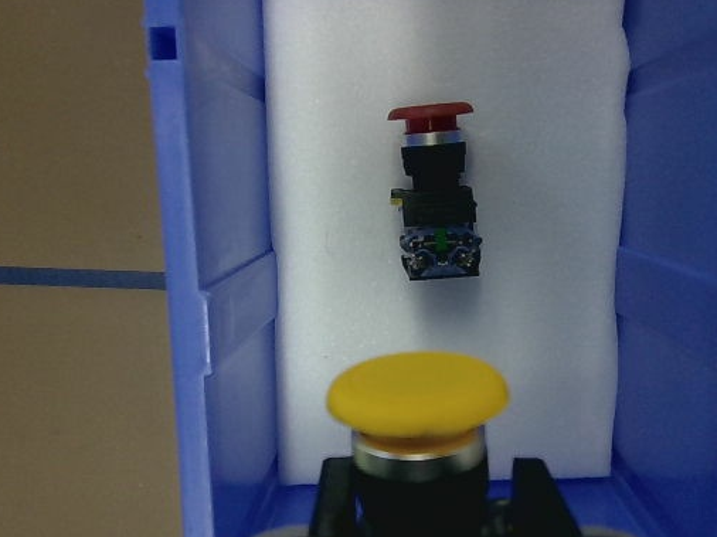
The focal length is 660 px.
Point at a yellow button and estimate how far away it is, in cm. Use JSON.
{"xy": [421, 394], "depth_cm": 13.9}
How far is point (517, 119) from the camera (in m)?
0.32
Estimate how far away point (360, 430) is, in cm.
13.6
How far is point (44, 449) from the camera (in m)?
0.37
